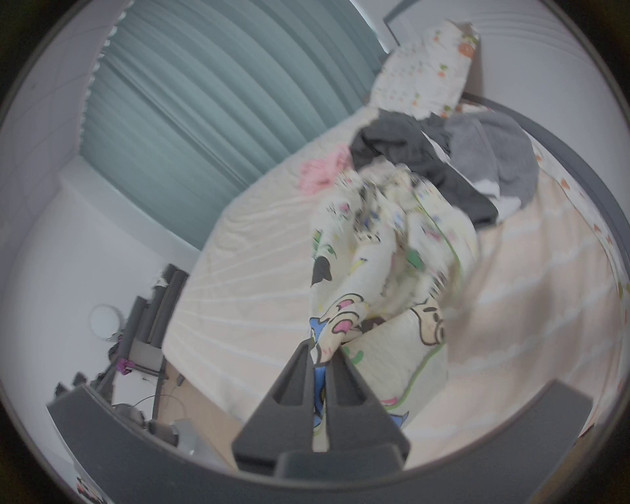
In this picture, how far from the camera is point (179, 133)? 1132 mm
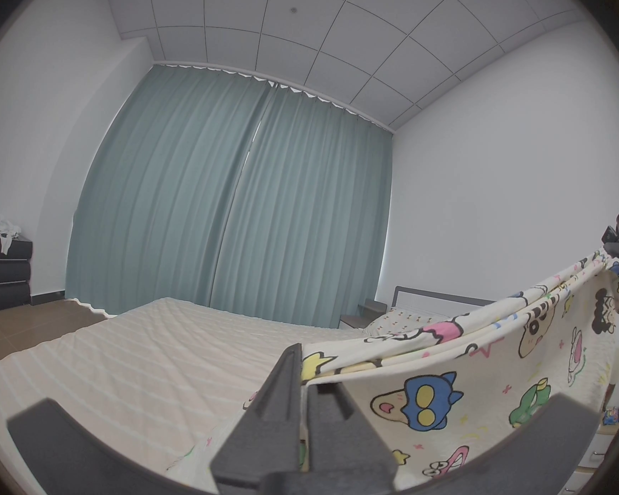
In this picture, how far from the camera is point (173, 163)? 1388 mm
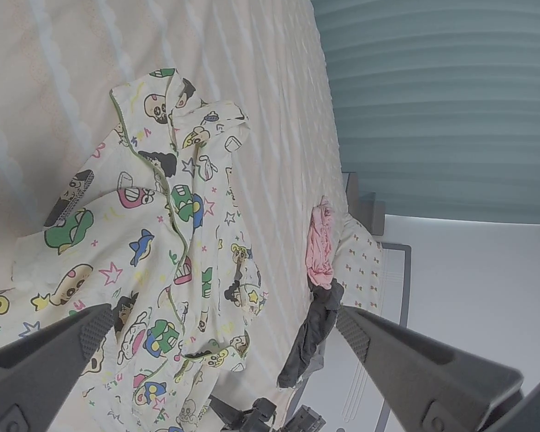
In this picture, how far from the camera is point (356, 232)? 1423 mm
